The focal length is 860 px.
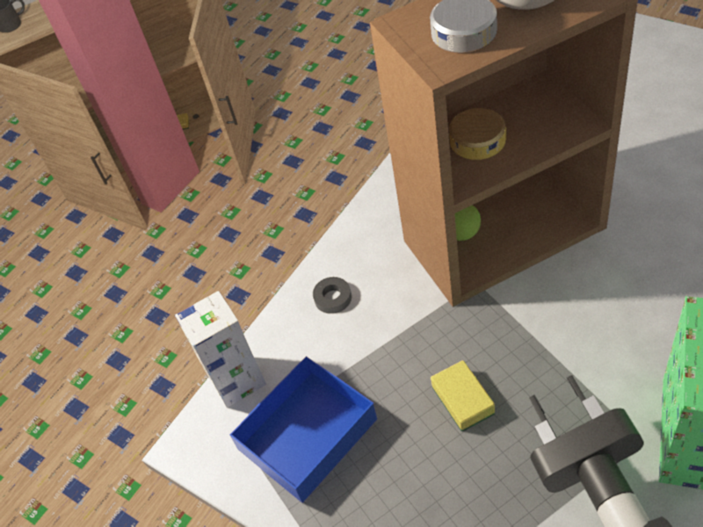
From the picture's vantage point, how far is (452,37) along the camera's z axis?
1090 mm

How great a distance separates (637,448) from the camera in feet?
3.76

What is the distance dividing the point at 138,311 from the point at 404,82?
179.0 cm

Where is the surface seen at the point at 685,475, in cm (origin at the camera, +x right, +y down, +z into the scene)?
(45.9, 29.1, 117.8)

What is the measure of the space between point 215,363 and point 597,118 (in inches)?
27.39

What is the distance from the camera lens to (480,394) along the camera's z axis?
1.30m

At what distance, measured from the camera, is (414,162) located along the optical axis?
1279 millimetres

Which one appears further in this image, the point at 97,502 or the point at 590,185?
the point at 97,502

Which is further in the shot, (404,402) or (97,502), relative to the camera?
(97,502)

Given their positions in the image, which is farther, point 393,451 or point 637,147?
point 637,147

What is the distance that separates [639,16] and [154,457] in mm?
1336

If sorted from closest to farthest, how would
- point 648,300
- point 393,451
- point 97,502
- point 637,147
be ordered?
point 393,451
point 648,300
point 637,147
point 97,502

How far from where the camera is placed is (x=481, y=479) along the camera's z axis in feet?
4.12

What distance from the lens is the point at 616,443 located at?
3.672 feet

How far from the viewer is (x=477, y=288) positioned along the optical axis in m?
1.45

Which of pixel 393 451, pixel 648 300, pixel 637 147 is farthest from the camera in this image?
pixel 637 147

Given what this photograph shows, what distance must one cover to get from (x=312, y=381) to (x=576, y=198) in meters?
0.57

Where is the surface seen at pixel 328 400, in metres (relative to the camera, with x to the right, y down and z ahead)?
(-0.037, 0.219, 1.369)

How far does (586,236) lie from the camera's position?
1.49 meters

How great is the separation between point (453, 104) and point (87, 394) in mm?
1662

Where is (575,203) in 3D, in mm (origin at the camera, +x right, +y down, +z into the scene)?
(397, -107, 1524)

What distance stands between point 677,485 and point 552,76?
0.66 metres

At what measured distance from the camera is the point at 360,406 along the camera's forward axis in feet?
4.42
